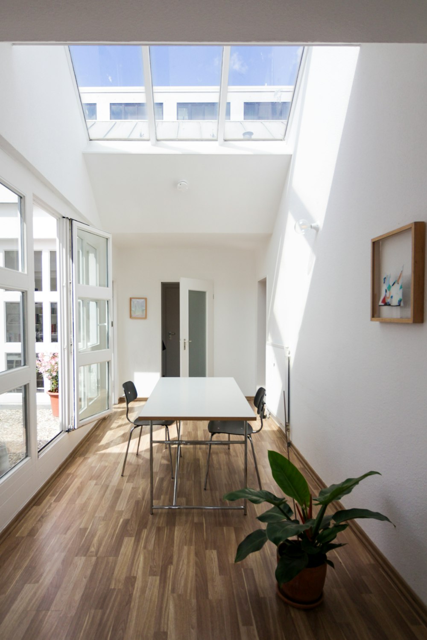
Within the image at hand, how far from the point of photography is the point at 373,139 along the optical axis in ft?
8.24

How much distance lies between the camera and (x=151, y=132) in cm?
472

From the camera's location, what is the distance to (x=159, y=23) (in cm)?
169

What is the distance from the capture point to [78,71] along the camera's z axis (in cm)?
430

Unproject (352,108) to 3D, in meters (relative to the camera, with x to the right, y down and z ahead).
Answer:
(0.97, -1.47, 2.86)

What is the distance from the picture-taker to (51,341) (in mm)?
6434

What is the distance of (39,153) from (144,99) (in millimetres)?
1780

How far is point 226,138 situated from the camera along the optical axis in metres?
4.83

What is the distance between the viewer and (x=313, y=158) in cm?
381

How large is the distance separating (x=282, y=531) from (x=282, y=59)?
14.3 feet

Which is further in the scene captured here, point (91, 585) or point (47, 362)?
point (47, 362)

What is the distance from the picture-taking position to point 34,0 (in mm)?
1540

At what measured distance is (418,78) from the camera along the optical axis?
2.01 m

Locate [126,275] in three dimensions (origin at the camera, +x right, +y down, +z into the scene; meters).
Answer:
(-1.49, -0.76, 7.01)

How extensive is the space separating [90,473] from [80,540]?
3.85 feet

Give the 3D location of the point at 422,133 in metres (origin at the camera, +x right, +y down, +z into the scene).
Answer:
(1.00, -0.89, 1.97)

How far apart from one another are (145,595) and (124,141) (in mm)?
4502

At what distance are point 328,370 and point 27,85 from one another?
3.22 m

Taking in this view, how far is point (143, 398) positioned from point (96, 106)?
4.44m

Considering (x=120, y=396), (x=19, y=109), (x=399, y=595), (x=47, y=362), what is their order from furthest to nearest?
(x=120, y=396)
(x=47, y=362)
(x=19, y=109)
(x=399, y=595)

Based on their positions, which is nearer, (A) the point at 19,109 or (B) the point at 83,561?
(B) the point at 83,561

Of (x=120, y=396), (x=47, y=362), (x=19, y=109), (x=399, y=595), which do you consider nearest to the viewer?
(x=399, y=595)
